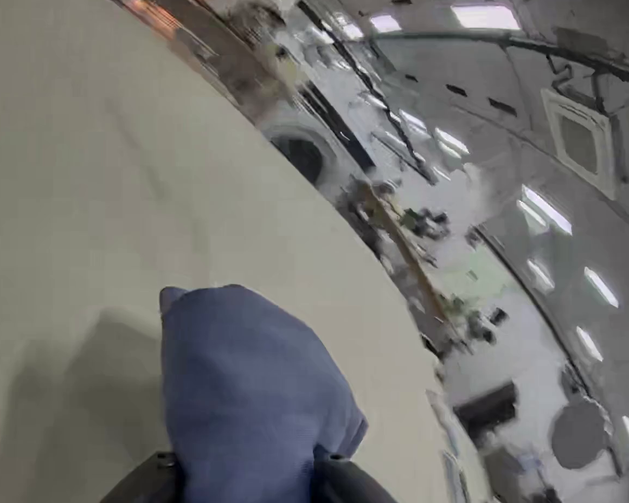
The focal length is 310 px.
distance from camera to the point at 123,75?
36 cm.

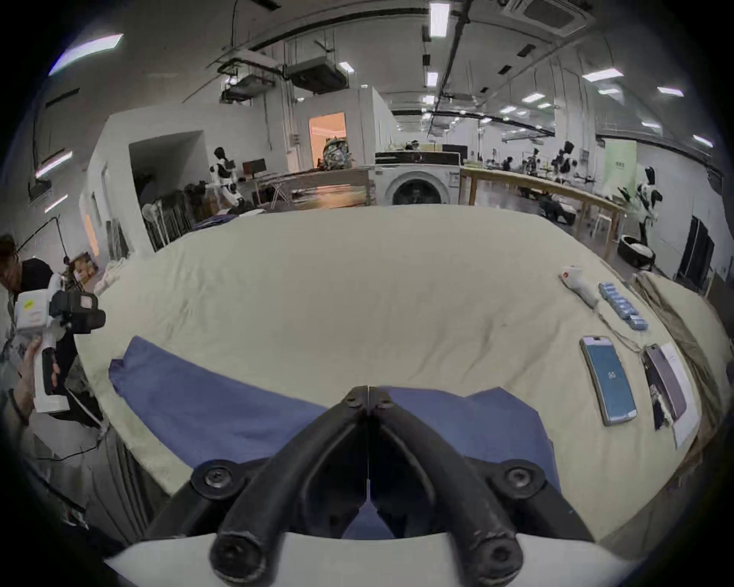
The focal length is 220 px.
distance from camera to the point at 229,357?
28 cm.

